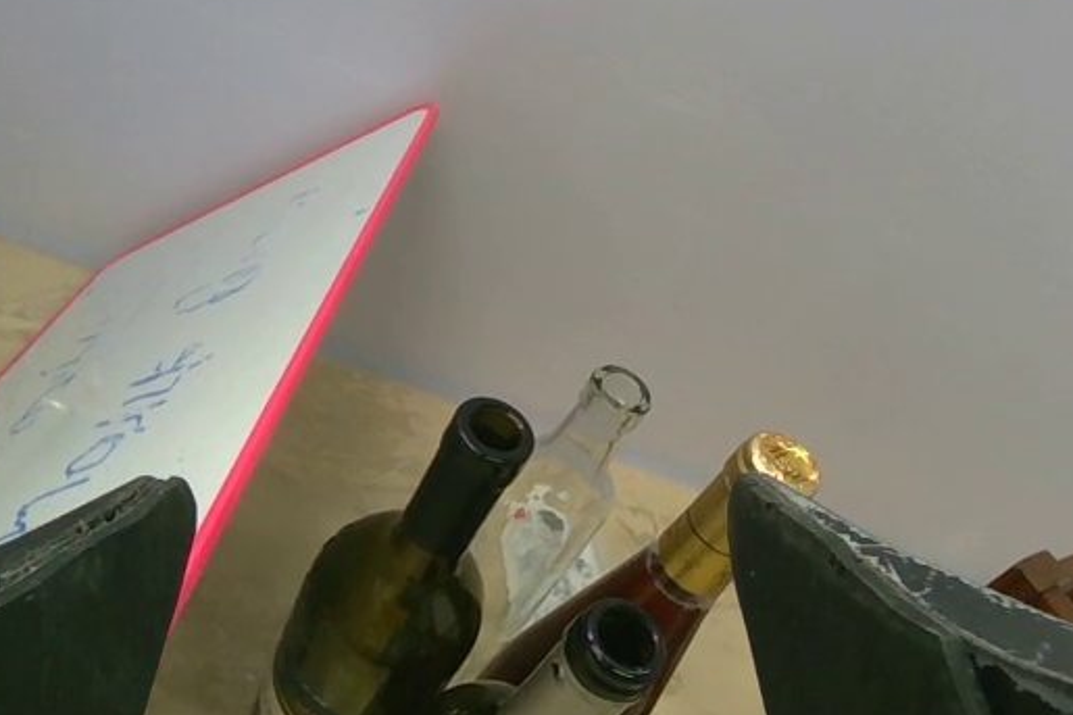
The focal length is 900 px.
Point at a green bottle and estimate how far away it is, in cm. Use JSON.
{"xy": [382, 622], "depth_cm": 34.1}
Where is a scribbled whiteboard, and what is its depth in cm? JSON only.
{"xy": [142, 388], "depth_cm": 39.6}
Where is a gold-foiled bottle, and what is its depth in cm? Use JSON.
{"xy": [676, 574], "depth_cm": 32.2}
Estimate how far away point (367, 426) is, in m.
0.672
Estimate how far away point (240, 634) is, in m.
0.520
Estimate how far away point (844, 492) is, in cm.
73.9
